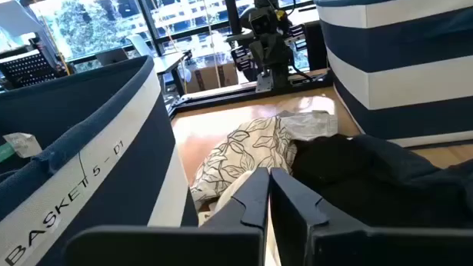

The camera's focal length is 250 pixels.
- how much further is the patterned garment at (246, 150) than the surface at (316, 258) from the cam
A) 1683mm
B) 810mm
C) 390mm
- C
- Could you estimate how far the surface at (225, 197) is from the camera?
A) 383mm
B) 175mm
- A
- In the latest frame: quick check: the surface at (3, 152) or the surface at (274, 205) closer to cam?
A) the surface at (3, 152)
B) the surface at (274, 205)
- B
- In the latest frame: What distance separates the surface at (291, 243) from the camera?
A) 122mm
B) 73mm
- B
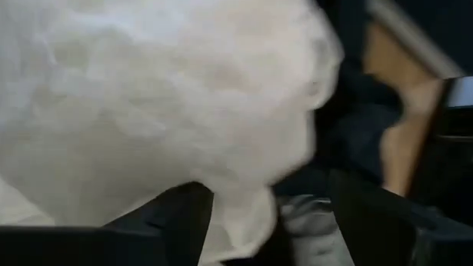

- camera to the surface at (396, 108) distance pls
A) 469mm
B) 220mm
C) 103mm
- B
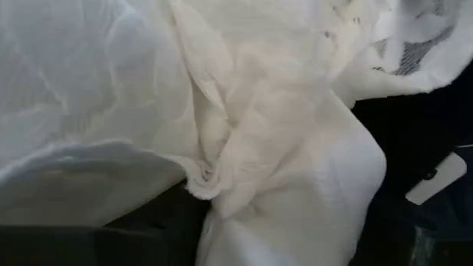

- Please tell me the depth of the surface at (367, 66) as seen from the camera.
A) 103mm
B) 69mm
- A
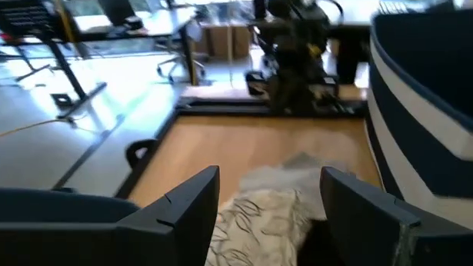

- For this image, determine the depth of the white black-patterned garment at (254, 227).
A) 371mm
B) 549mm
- A
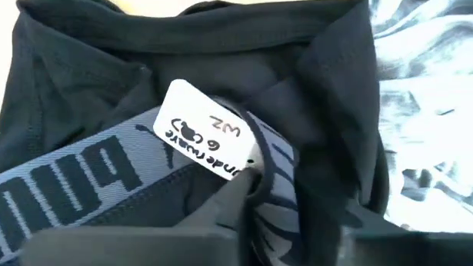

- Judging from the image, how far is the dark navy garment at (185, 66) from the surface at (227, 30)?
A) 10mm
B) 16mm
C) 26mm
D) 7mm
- C
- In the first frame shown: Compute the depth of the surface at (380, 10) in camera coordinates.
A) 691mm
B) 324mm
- B
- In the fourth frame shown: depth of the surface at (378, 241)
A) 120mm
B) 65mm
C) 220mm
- B
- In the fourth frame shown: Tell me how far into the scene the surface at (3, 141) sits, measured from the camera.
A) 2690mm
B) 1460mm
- A
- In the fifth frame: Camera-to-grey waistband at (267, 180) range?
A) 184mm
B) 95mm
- B
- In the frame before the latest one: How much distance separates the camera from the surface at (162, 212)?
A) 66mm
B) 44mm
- A
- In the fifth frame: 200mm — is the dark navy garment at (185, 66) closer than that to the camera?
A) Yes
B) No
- A
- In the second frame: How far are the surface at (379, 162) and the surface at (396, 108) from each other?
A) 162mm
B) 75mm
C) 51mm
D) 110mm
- C
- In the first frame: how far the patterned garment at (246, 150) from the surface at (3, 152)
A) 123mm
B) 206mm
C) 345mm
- C
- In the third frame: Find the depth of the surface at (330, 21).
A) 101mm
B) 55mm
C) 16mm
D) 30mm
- A
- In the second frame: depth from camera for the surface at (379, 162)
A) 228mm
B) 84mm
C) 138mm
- A
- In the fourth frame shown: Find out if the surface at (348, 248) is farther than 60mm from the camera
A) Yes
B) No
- A
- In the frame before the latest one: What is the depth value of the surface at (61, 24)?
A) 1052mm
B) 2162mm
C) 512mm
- B
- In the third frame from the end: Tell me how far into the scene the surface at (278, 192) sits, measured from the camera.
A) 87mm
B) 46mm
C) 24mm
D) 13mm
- A
